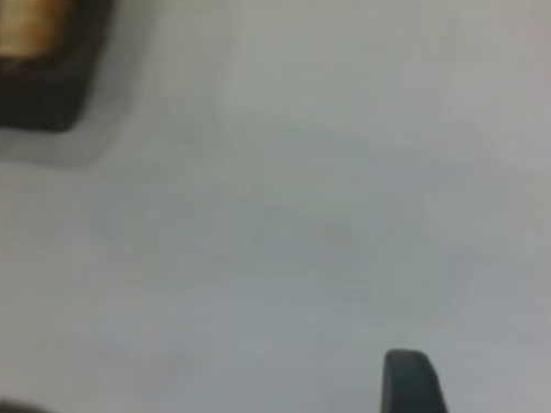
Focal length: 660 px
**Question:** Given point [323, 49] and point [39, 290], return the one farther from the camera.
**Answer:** point [323, 49]

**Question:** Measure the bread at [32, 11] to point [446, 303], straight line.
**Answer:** 364 mm

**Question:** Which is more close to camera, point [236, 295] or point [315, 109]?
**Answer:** point [236, 295]

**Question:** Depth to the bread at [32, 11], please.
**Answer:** 499 mm

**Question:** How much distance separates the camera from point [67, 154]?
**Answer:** 486 mm

